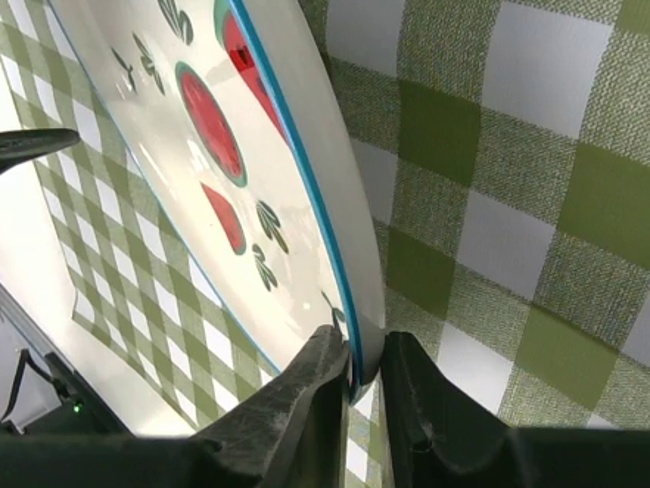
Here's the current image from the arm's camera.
Which one's nearer, the surface at (x=190, y=89) or the surface at (x=414, y=173)? Reply in plain English.
Pretty sure it's the surface at (x=414, y=173).
What depth would a depth sensor at the camera report for the surface at (x=422, y=193)? (in cm) Round it. Reply in plain English.
16 cm or so.
Tell me how far into the scene the surface at (x=504, y=339) sits, measured from the camera. (in cm) Round it. Reply in plain English.
I'd estimate 16 cm.
Depth-wise, the surface at (x=50, y=71) or the surface at (x=488, y=342): which comes first? Reply in plain English.
I'd say the surface at (x=488, y=342).
Can you estimate how far the surface at (x=173, y=325) is from the surface at (x=488, y=342)? (in cm) Round it. Reply in plain English.
24 cm or so.
What's the length of the vector from the surface at (x=190, y=89) to the surface at (x=504, y=339)? (in cm) Round it. Reply in plain English.
Best guess: 14 cm.
